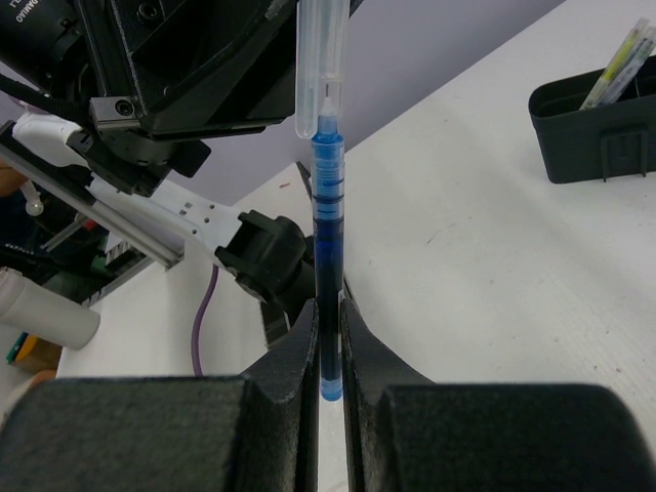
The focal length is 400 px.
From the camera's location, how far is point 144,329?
0.704 m

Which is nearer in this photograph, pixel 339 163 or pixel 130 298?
pixel 339 163

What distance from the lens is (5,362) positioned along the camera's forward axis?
2127mm

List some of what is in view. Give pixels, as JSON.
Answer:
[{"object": "clear cap", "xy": [320, 62]}]

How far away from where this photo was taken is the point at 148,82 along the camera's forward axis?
0.453ft

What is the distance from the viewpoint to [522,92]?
0.548 metres

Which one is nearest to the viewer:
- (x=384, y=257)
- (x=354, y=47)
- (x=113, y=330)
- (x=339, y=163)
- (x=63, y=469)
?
(x=63, y=469)

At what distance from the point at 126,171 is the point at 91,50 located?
133 mm

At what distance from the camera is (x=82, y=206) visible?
0.637m

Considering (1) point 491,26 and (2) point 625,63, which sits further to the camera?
(1) point 491,26

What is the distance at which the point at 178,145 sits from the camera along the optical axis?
10.31 inches

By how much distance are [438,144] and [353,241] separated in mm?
188

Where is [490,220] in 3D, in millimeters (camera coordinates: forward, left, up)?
(465, -178, 36)

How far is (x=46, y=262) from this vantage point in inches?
67.18

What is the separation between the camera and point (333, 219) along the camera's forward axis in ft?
0.398

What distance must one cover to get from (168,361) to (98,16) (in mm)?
564

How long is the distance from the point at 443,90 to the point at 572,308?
41.4cm

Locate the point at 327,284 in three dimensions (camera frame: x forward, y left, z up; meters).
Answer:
(0.132, 0.003, -0.011)
